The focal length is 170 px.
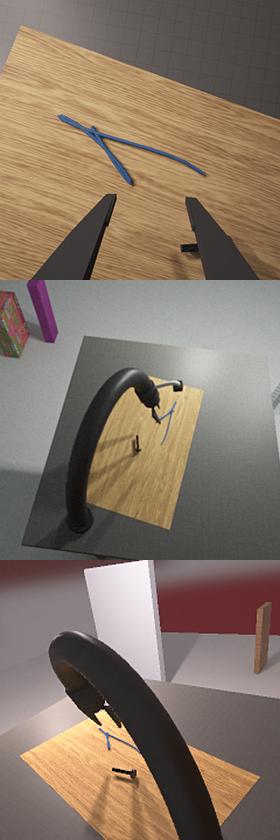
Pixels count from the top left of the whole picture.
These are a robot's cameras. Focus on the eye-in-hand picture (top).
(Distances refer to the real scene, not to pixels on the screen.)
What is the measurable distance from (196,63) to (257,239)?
0.857 ft

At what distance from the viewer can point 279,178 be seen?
0.789 ft

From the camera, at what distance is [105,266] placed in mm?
235

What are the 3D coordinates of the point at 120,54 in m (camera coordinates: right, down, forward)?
(-0.027, -0.121, 0.247)

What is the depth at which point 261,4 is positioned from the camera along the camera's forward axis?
251 mm

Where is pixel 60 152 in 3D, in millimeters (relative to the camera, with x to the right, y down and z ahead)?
(-108, 17, 241)

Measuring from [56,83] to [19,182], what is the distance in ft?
0.466

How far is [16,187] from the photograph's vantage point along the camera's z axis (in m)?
0.239

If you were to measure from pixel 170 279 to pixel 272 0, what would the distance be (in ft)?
1.395

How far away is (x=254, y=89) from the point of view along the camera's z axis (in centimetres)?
24.6

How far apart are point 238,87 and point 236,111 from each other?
0.112ft

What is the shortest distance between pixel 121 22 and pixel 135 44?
3.9 cm

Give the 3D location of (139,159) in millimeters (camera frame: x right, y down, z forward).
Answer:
(0, 27, 241)

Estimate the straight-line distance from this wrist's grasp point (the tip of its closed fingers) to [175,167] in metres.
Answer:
0.096

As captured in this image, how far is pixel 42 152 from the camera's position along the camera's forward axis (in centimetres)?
24.1

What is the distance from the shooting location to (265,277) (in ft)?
0.770

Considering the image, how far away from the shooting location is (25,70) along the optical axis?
0.246 metres

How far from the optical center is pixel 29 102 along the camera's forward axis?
244mm

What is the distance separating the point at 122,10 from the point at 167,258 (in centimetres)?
35.3
